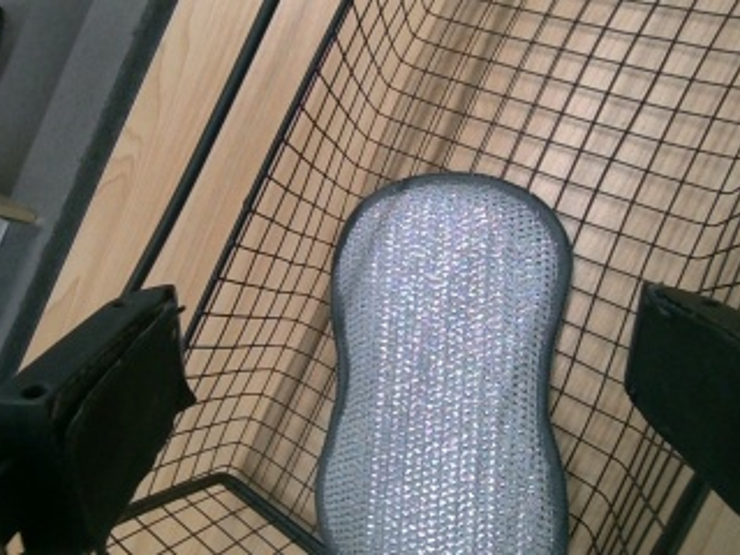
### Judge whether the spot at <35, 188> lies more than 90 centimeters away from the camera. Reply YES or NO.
YES.

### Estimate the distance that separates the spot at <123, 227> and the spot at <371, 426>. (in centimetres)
19.9

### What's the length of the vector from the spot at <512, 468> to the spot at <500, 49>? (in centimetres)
17.3

